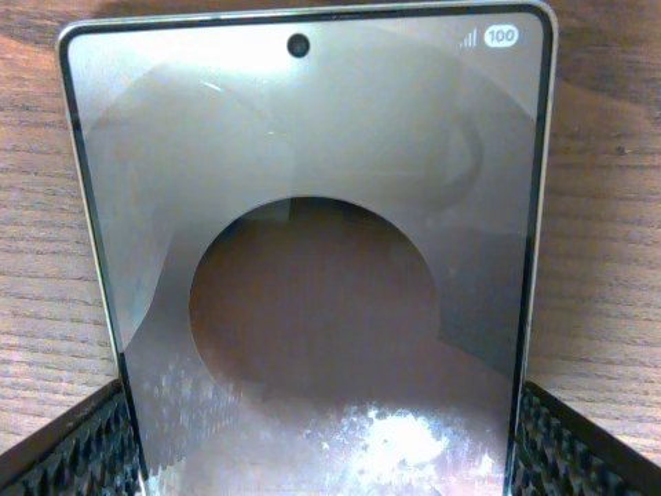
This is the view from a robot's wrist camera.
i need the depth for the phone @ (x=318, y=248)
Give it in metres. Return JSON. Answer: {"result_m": 0.083}
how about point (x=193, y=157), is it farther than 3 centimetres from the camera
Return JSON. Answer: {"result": true}
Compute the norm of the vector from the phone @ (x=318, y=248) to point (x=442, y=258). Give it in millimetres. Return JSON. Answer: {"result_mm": 23}
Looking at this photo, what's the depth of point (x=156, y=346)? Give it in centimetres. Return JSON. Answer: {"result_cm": 9.0}
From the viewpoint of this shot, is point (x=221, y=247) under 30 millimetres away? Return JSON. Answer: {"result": false}
